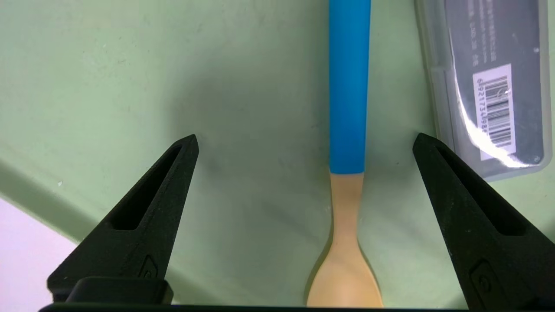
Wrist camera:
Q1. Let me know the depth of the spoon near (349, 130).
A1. 10.9 centimeters.

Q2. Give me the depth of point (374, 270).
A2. 14.4 centimeters.

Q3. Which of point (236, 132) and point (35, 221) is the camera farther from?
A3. Point (35, 221).

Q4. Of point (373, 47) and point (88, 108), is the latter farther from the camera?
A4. Yes.

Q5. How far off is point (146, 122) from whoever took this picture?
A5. 13.2 centimeters.

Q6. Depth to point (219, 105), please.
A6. 12.6 centimeters.

